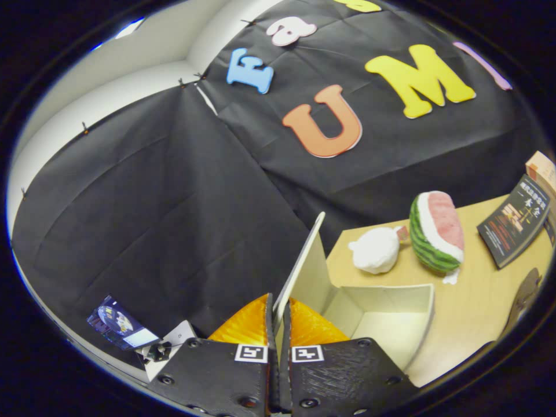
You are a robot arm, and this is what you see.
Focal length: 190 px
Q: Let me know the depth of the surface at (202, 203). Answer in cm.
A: 84.6 centimetres
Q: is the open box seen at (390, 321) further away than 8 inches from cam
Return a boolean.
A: True
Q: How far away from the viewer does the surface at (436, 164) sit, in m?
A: 0.479 metres
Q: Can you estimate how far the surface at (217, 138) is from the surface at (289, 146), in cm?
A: 39.4 centimetres
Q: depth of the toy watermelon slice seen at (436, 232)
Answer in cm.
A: 31.3 centimetres
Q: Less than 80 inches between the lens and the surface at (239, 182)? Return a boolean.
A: True
